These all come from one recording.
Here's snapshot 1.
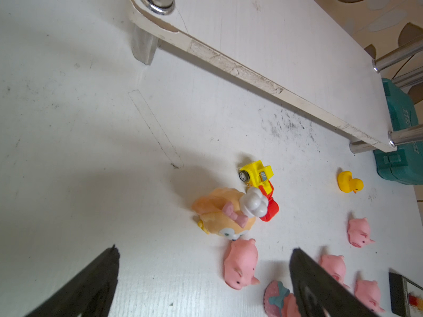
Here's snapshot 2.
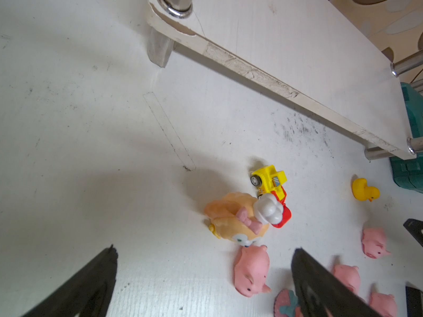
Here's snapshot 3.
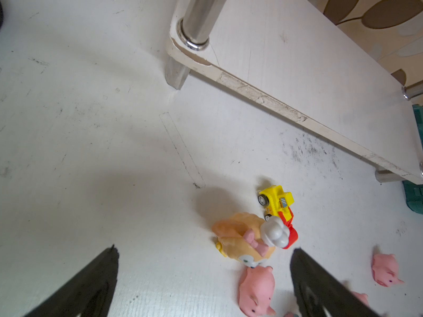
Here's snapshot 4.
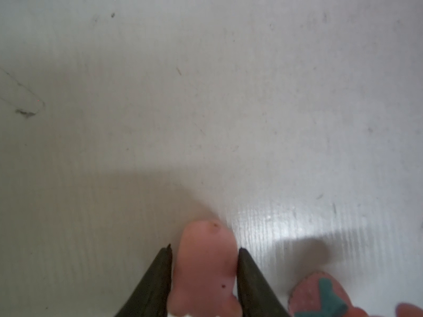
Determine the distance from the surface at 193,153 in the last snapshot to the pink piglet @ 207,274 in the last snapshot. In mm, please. Around 55 millimetres
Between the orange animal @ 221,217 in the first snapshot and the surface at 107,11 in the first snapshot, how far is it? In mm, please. Around 229 millimetres
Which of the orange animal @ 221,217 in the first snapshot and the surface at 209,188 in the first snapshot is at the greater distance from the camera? The surface at 209,188 in the first snapshot
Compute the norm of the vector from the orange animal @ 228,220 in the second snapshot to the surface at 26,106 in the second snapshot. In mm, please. Around 181 millimetres
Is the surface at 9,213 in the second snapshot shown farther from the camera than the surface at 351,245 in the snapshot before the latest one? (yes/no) No
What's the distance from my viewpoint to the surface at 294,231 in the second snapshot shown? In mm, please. Around 247 millimetres
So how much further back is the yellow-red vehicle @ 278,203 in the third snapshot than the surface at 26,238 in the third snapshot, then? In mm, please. Around 91 millimetres
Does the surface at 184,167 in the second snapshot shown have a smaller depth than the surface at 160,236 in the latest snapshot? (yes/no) No
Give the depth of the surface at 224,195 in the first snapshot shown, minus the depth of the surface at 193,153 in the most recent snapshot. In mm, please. 59 millimetres
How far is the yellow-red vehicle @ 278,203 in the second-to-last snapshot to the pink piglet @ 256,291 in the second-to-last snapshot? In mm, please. Around 90 millimetres
